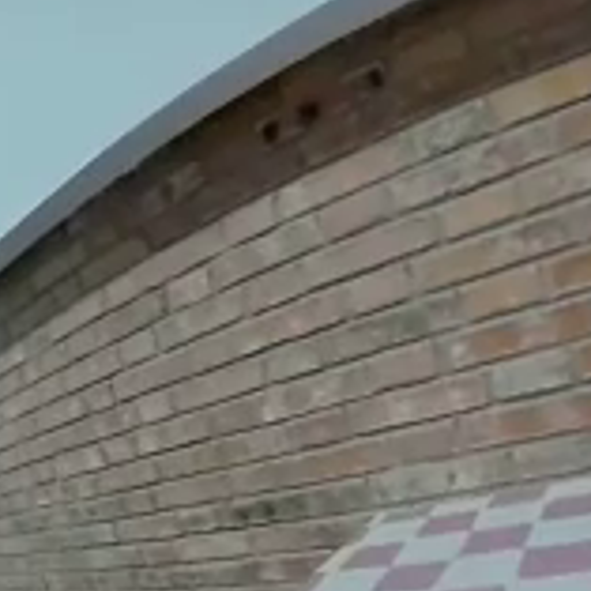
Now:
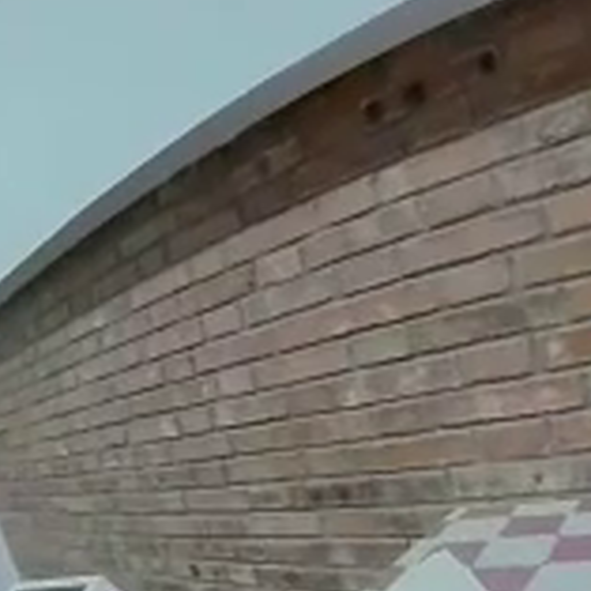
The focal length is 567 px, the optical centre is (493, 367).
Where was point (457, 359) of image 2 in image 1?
[365, 368]
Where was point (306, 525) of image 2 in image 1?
[236, 545]
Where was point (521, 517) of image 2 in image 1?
[438, 517]
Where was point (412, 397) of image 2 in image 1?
[325, 408]
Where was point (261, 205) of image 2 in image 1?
[167, 230]
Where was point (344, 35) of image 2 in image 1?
[233, 60]
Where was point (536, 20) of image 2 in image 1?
[419, 35]
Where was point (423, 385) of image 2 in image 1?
[335, 397]
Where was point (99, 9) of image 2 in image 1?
[2, 44]
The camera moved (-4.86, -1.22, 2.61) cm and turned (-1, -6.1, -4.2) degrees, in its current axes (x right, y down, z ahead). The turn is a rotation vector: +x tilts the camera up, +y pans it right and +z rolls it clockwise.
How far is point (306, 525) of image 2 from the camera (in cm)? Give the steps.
Match in image 1: (236, 545)
Lens distortion: too large to triangulate
Depth by eye ≈ 103.9 cm
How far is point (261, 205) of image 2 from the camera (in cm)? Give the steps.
Match in image 1: (167, 230)
Lens distortion: too large to triangulate
Depth by eye ≈ 93.7 cm
